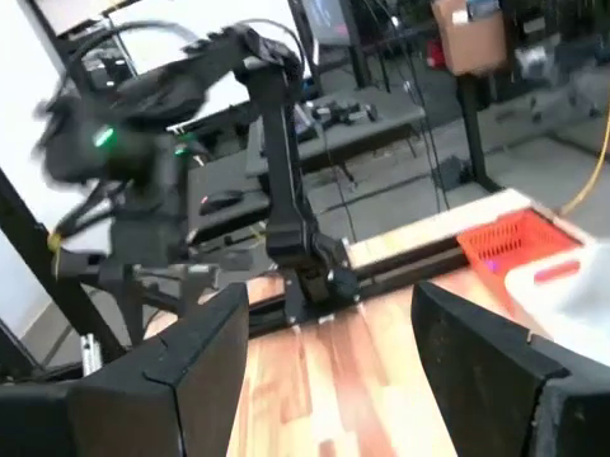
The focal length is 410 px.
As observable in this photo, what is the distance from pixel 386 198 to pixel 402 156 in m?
0.77

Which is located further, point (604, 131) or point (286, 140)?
point (604, 131)

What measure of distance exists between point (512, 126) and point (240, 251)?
11.234ft

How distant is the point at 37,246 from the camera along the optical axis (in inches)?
22.56

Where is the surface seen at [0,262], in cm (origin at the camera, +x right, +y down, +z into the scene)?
(-198.6, 21.9, 261.7)

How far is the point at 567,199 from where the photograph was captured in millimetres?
2198

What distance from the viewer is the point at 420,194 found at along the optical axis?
9.050 feet

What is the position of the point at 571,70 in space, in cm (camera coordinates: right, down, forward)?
(196.1, -116.7, 303.5)

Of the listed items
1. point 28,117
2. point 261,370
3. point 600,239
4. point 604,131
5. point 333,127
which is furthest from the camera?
point 28,117

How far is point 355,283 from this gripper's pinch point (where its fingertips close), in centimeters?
56.5

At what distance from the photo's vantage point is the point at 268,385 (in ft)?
1.88

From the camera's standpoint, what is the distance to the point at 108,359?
2.182 feet

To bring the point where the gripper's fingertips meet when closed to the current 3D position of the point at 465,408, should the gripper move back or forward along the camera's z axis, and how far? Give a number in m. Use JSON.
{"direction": "back", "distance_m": 0.030}

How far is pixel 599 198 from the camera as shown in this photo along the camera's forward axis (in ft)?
6.93

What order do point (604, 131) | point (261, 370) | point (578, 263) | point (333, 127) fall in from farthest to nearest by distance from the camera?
point (604, 131), point (333, 127), point (261, 370), point (578, 263)

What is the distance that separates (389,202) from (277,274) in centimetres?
211.5

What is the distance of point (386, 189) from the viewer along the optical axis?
3009 mm

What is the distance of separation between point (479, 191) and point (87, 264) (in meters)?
2.56

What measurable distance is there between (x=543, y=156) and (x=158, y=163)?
290.2cm

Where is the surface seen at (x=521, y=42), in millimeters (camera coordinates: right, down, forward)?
(1029, -886, 1955)

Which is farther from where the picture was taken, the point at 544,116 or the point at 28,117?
the point at 544,116

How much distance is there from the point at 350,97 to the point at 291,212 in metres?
0.77

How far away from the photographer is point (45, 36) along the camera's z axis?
3090 mm

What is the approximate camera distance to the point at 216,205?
1078mm

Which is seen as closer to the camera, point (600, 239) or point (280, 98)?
point (280, 98)

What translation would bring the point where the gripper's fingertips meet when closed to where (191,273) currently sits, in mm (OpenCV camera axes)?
(-116, 24, 275)

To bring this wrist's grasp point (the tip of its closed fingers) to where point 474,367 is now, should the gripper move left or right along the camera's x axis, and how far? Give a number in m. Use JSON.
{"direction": "right", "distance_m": 0.023}
